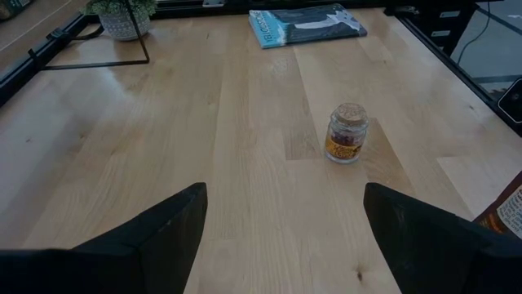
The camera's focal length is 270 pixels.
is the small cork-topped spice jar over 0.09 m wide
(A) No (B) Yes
(A)
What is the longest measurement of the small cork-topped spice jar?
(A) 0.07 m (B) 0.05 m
(A)
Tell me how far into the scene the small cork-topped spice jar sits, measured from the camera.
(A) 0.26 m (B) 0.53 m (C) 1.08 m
(A)
